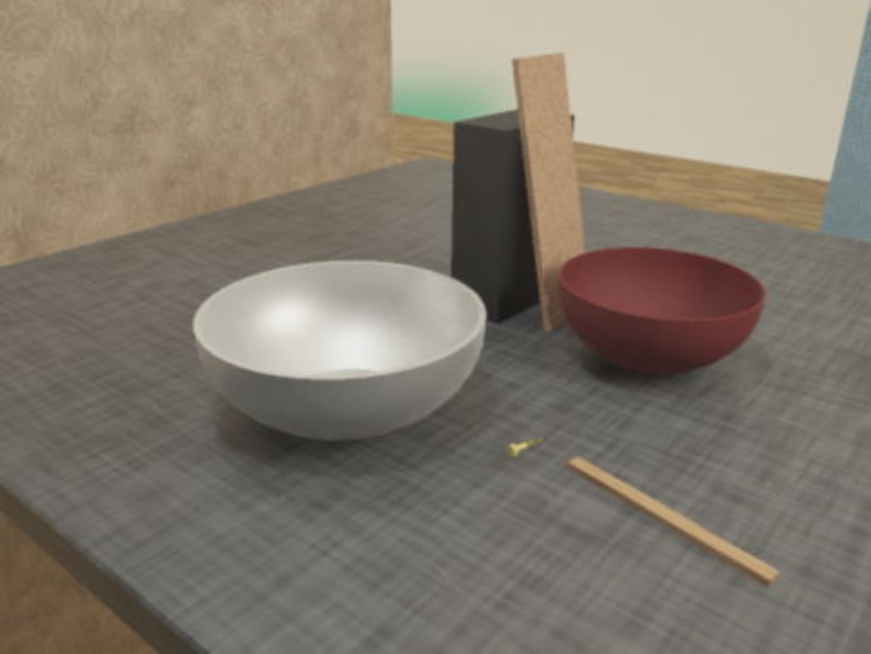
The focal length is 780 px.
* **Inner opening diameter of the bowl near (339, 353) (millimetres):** 171 millimeters
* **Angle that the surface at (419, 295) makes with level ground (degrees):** 78 deg
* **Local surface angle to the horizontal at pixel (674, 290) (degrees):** 61 deg
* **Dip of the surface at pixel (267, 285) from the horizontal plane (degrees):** 85 deg
